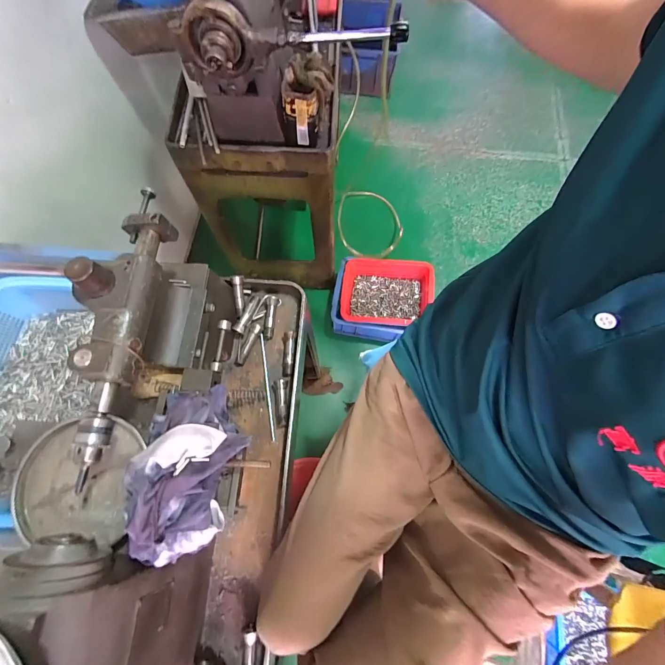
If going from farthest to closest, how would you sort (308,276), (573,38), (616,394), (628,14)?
1. (308,276)
2. (573,38)
3. (628,14)
4. (616,394)

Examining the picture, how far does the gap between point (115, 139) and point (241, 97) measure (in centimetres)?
59.1

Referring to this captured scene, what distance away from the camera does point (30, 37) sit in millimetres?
772

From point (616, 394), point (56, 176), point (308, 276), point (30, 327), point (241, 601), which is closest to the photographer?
point (616, 394)

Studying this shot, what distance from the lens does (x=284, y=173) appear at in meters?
0.82

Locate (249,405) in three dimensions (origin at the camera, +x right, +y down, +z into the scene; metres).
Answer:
(-0.146, 0.127, 0.600)

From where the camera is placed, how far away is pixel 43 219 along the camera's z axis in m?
0.89

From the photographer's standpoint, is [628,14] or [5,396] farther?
[5,396]

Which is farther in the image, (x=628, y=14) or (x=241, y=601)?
(x=241, y=601)

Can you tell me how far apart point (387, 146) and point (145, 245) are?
5.071 ft

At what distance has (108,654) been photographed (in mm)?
321

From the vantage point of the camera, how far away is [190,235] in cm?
138.3

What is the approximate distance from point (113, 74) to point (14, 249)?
0.72m

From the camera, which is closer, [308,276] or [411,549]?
[411,549]

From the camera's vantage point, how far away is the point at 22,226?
0.84m

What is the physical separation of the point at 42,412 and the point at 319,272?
2.926 feet

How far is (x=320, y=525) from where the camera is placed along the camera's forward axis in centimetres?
41.0

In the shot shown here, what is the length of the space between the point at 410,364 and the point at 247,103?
627 millimetres

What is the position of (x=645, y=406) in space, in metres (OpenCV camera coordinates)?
(0.175, 0.041, 0.192)

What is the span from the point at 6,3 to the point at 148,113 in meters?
0.37

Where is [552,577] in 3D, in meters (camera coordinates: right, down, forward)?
(0.236, 0.262, 0.367)

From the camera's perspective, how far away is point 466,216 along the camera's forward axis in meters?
1.54

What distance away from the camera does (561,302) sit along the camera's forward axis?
8.94 inches
